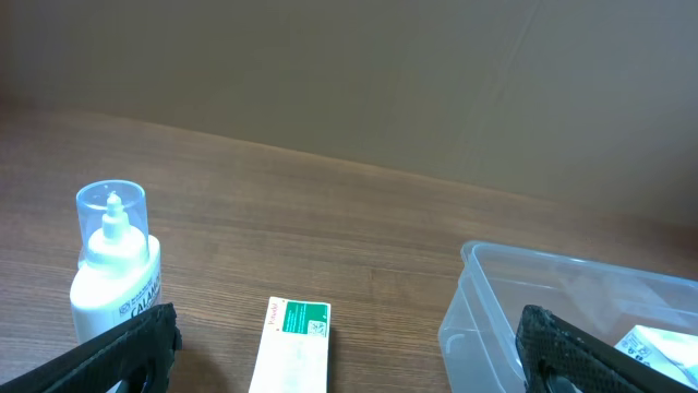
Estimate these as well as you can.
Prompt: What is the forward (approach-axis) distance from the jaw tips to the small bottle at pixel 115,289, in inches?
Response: For the fingertips to be even with the small bottle at pixel 115,289, the arm must advance 2.9 inches.

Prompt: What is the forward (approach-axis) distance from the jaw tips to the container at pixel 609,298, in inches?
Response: For the fingertips to be even with the container at pixel 609,298, the arm must advance 6.9 inches.

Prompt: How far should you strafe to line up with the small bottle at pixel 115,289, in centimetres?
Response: The left/right displacement of the small bottle at pixel 115,289 relative to the tool tip is 12.4 centimetres to the left.

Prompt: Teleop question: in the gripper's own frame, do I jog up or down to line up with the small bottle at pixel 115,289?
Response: For pointing at the small bottle at pixel 115,289, the required vertical shift in the gripper's frame is down.

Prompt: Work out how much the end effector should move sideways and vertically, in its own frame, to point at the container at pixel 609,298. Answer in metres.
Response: The sideways and vertical offset from the gripper's axis to the container at pixel 609,298 is 0.235 metres to the right and 0.150 metres down.

